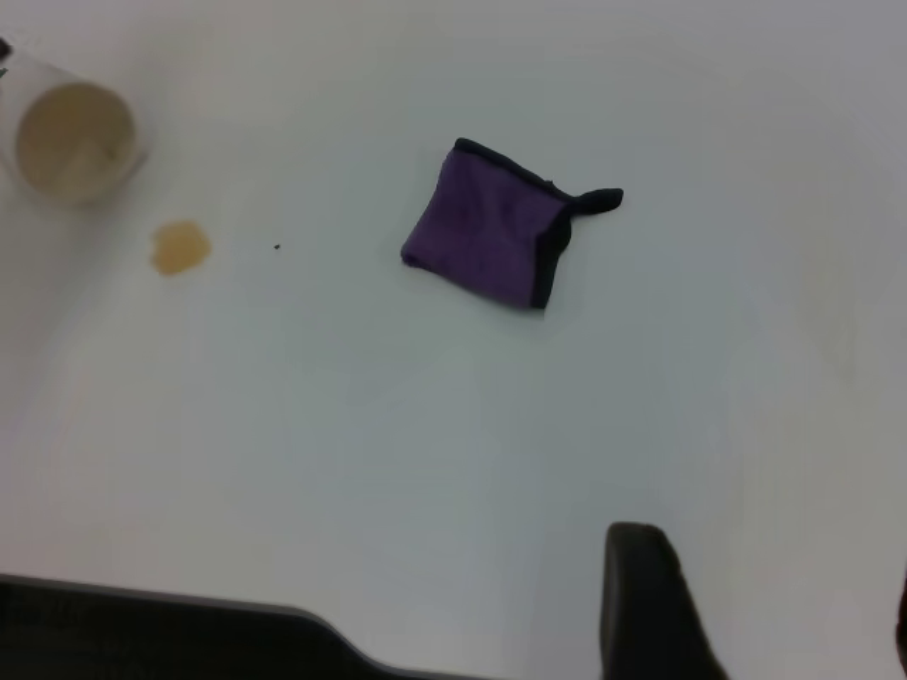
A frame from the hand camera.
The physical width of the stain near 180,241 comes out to 3.8cm.
